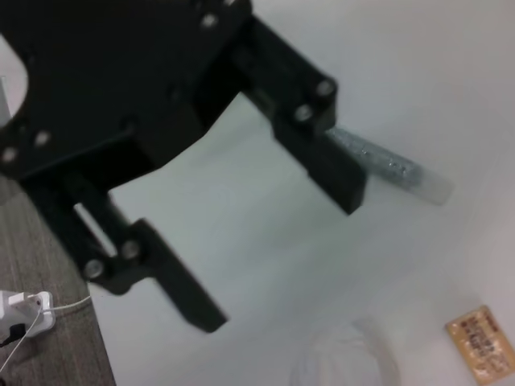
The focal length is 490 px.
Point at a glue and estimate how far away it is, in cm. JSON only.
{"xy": [386, 165], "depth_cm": 27.9}
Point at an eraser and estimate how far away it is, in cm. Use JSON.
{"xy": [482, 345], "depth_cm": 23.1}
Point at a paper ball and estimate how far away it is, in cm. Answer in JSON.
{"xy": [346, 357], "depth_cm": 25.9}
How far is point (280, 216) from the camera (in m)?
0.299
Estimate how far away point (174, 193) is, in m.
0.331
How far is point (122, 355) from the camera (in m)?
0.303
